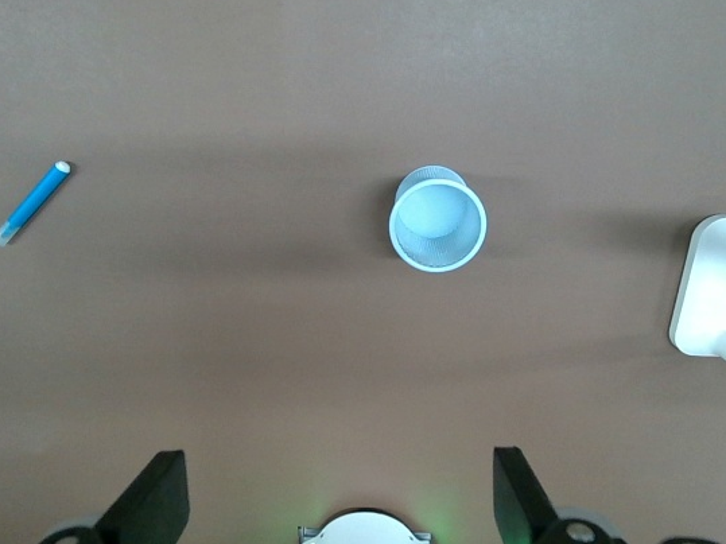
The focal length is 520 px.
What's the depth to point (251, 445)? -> 696 mm
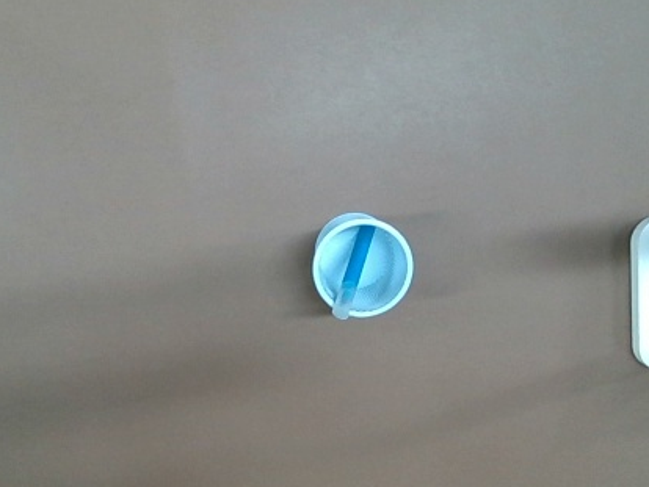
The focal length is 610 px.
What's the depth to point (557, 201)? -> 653 mm
